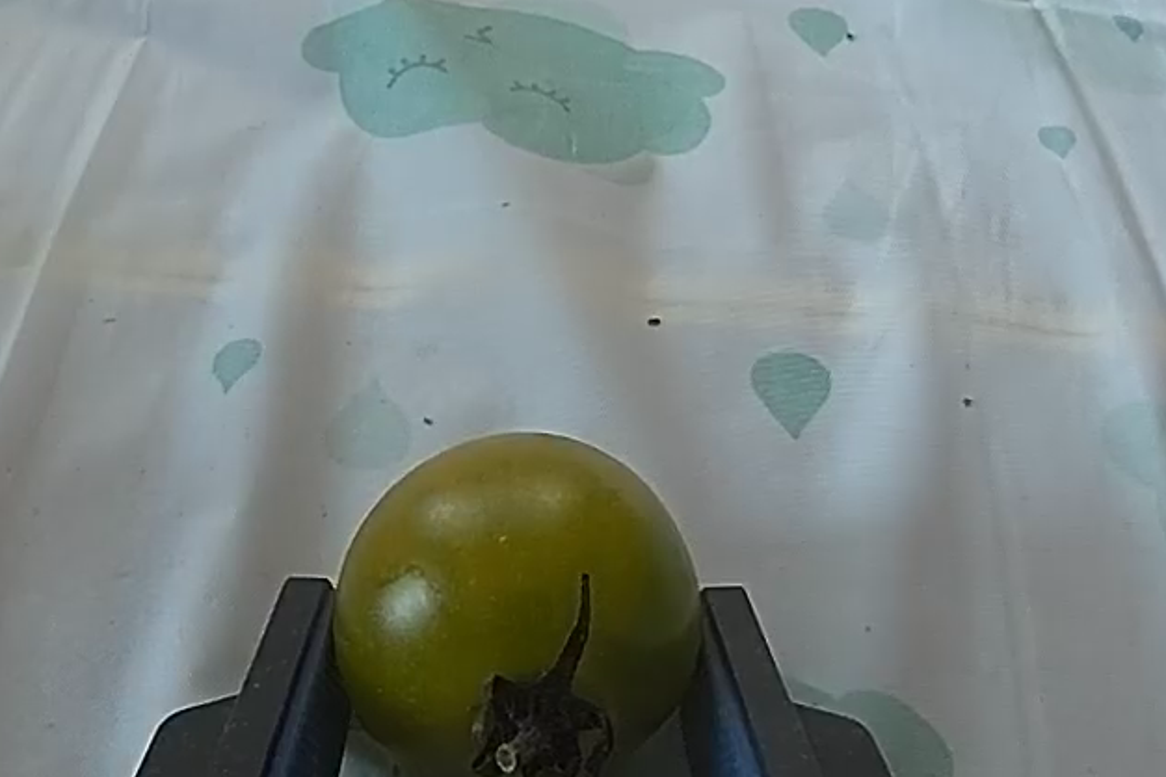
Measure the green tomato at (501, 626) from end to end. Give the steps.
True span ≈ 3.5 cm
Opposite edges: (371, 735), (656, 497)
Apparent span = √((656 − 371)² + (735 − 497)²) = 371 px
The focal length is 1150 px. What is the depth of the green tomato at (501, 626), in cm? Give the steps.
Distance from the camera = focal length × true span ÷ apparent span = 1150 × 3.5 ÷ 371 = 10.8 cm
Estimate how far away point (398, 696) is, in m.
0.10
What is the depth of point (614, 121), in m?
0.19
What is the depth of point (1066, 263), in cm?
17.2
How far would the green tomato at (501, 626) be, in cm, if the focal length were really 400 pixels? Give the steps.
Distance from the camera = focal length × true span ÷ apparent span = 400 × 3.5 ÷ 371 = 3.8 cm
